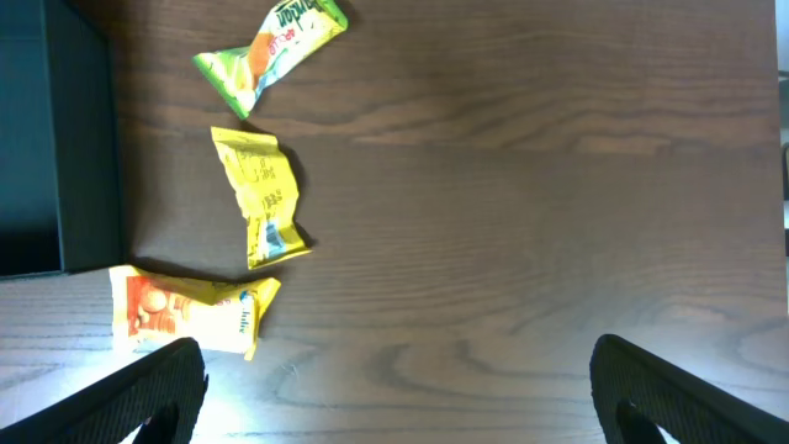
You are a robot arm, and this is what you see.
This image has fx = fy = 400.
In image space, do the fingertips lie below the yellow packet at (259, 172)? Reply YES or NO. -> YES
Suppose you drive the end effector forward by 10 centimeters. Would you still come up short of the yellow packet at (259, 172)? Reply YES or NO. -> YES
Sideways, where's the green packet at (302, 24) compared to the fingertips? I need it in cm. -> left: 7.2
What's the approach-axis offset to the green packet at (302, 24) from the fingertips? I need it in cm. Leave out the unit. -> 28.0
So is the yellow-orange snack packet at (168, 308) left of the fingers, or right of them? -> left
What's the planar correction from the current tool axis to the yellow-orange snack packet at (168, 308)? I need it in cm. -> left: 16.2 / down: 10.7
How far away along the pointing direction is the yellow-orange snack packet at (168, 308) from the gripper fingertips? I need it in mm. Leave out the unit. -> 162
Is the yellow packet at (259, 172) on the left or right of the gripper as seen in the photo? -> left
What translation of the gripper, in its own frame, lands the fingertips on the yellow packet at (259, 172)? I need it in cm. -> left: 10.2 / down: 2.3 / forward: 22.1
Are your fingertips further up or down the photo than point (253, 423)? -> up
